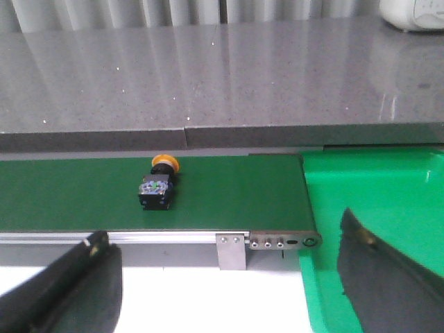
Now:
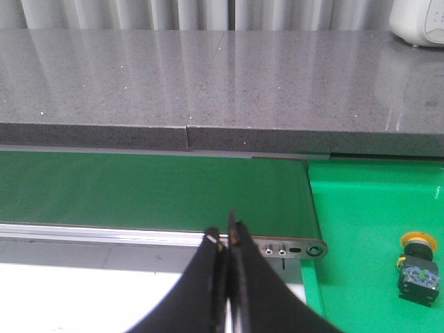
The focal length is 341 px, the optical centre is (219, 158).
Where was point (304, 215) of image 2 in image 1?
[300, 208]
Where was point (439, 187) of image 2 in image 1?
[429, 171]
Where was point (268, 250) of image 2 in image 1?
[267, 244]
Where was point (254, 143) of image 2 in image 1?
[250, 139]
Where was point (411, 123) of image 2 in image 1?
[400, 112]
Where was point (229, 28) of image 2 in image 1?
[222, 22]
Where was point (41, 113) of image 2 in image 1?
[44, 121]
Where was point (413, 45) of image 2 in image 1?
[403, 30]
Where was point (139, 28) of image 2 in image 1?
[132, 26]
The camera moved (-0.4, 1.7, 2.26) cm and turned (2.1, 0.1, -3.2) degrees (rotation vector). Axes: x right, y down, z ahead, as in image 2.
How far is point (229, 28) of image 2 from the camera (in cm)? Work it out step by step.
Same point in image 1: (222, 22)
Lens distortion: small
With the camera's turn undone = (222, 22) rotated by (-2.1, -0.1, 3.2) degrees = (229, 37)
Parallax in y = 37 − 28 = 9 px, too small to triangulate
Depth ≈ 109.6 cm
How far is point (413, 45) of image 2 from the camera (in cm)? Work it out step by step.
Same point in image 1: (403, 30)
Lens distortion: small
With the camera's turn undone = (403, 30) rotated by (-2.1, -0.1, 3.2) degrees = (406, 54)
Parallax in y = 54 − 45 = 9 px, too small to triangulate
Depth ≈ 84.6 cm
